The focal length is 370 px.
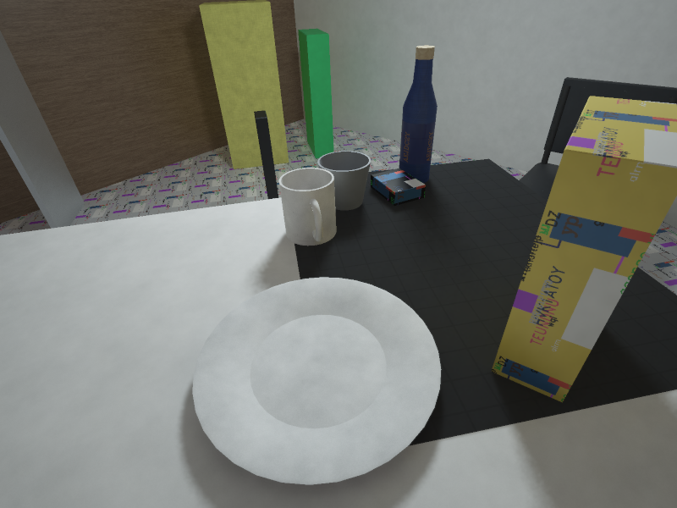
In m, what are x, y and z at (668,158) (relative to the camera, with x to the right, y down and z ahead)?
(0.197, -0.057, 0.222)

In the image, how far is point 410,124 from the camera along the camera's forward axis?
662 millimetres

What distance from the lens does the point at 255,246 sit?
568mm

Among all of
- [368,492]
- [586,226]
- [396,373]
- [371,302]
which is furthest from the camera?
[371,302]

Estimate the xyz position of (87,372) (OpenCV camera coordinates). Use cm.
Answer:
(-26.3, 12.4, 39.1)

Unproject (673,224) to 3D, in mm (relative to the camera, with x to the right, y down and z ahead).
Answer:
(1950, -170, 2172)

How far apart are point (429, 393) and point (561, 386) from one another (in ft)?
0.388

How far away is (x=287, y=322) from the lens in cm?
43.2

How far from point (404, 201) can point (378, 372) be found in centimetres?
36.4

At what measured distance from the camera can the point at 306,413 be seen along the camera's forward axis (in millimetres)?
340

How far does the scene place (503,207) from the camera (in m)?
0.637

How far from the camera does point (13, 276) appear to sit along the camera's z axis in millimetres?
529

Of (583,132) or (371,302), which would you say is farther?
(371,302)

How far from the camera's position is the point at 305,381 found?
36.7cm

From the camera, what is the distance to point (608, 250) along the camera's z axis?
0.838 feet

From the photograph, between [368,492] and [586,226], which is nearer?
[586,226]

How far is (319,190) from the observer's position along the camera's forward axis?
517mm

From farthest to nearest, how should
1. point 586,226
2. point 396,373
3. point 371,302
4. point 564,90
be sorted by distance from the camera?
point 564,90
point 371,302
point 396,373
point 586,226

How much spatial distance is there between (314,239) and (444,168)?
0.375 metres

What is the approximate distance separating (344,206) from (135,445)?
445 mm

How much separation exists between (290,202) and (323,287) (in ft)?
0.462

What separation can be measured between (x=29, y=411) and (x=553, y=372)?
489mm

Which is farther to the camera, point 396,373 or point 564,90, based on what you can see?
point 564,90
